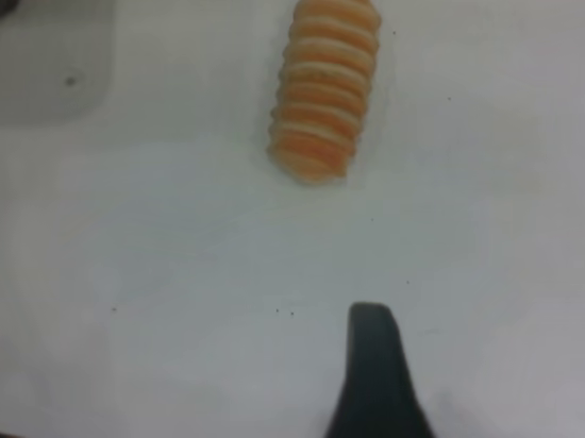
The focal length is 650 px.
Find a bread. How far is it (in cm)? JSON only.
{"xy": [331, 54], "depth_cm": 43.3}
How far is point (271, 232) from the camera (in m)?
0.44
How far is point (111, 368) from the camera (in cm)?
41.5
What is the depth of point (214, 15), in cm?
49.6
